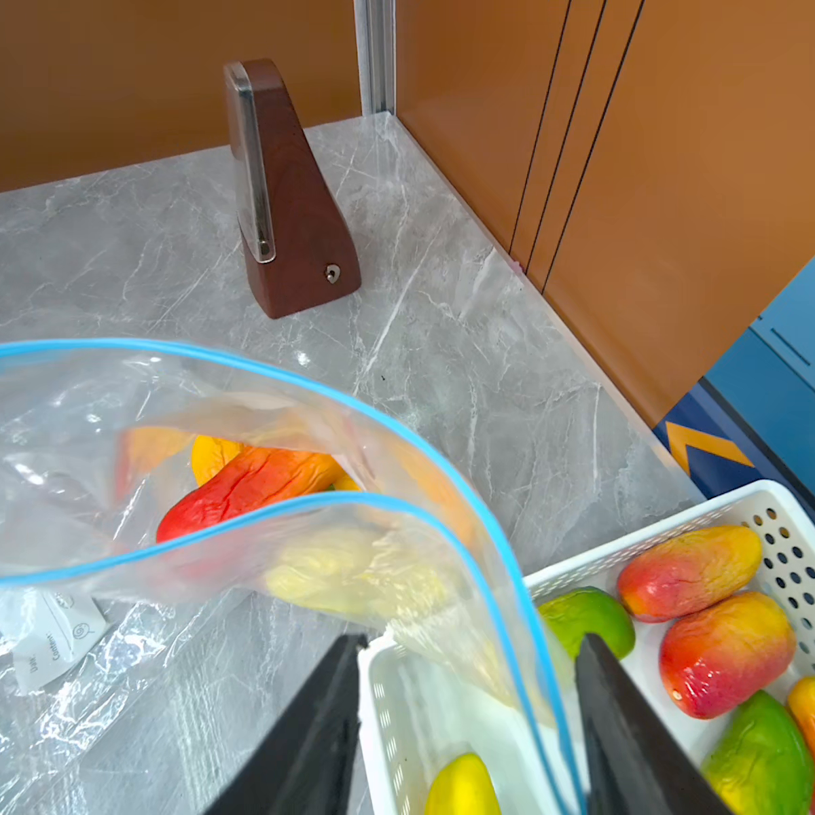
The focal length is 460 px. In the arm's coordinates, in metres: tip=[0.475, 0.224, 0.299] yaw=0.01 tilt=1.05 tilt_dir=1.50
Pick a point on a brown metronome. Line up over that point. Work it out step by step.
Brown metronome: at (291, 205)
Spot straight below the gripper: (414, 701)
Error right in the picture ~ -0.142 m
Error up in the picture ~ 0.346 m
Picture right, in the arm's axes = (cos(yaw), sin(yaw)) = (cos(0.01), sin(0.01)) = (1.000, 0.010)
Picture up, in the arm's axes = (-sin(yaw), cos(yaw)) = (-0.010, 1.000)
Move = error right * picture right + error up * picture up = -0.142 * (1.000, 0.010) + 0.346 * (-0.010, 1.000) = (-0.145, 0.345) m
Goal = tip + move = (0.475, 0.224) + (-0.145, 0.345) = (0.330, 0.569) m
Length of the move = sqrt((-0.145)**2 + 0.345**2) = 0.374 m
Lined up already (within 0.02 m)? 0.374 >= 0.02, so no
